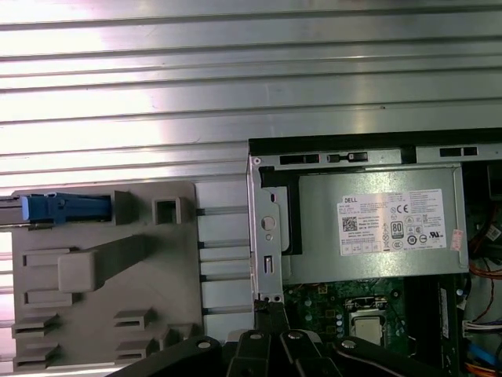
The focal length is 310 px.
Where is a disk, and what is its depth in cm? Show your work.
Location: (67, 207)
Edges: (65, 193), (67, 222)
Size in the image = √((67 − 65)² + (222 − 193)²) = 29 px
Actual size ≈ 2.4 cm
Depth = focal length × actual size ÷ size in the image = 310 × 2.4 ÷ 29 = 25.7 cm
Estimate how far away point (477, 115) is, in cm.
38.8
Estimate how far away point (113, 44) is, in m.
0.380
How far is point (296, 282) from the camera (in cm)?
21.7
